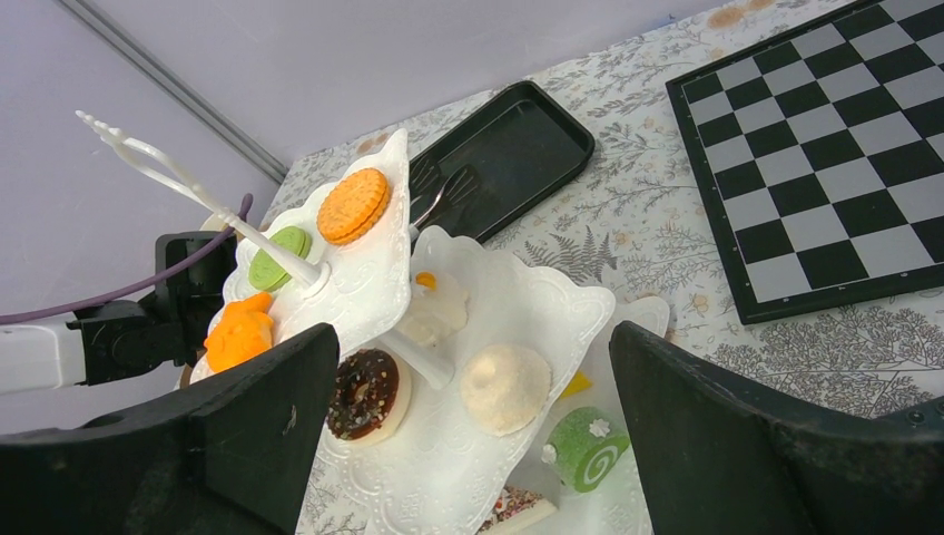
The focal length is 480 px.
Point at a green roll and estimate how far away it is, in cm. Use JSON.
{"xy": [583, 446], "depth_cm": 34.3}
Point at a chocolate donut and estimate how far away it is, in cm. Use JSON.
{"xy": [366, 392], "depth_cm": 34.2}
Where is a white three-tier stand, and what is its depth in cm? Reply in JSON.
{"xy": [557, 294], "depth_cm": 31.0}
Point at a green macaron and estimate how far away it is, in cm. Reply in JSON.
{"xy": [293, 239], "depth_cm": 29.0}
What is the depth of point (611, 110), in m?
0.602
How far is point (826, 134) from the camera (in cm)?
40.9
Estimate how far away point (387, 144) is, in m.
0.287
